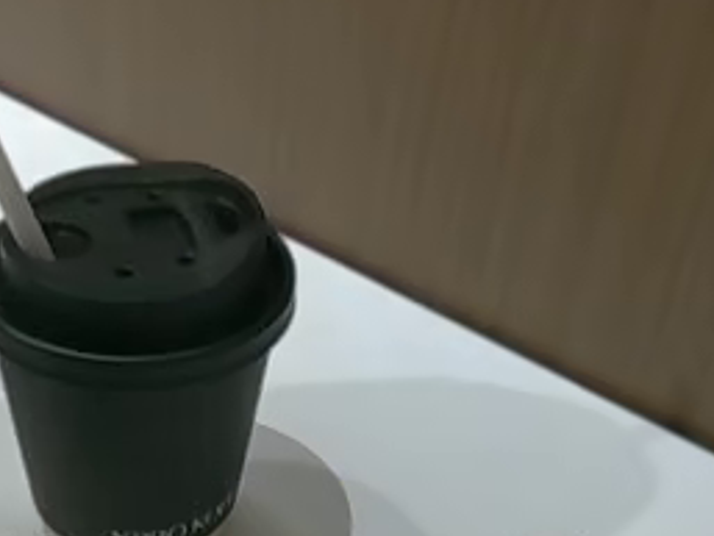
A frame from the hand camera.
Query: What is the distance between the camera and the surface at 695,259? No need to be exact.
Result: 39 centimeters
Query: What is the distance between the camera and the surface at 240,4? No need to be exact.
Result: 47 centimeters
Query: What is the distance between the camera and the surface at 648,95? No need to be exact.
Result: 37 centimeters
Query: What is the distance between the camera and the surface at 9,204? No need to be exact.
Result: 27 centimeters
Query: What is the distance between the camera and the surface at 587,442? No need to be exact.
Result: 41 centimeters
